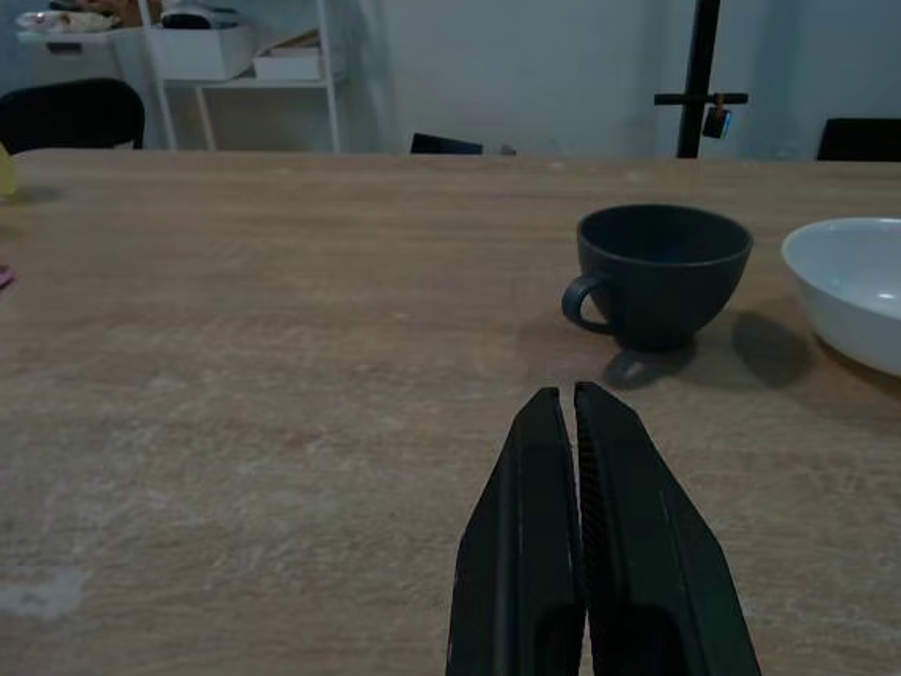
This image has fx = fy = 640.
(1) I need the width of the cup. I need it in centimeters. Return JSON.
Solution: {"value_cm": 7.7}
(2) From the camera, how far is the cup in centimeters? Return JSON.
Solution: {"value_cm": 30.3}
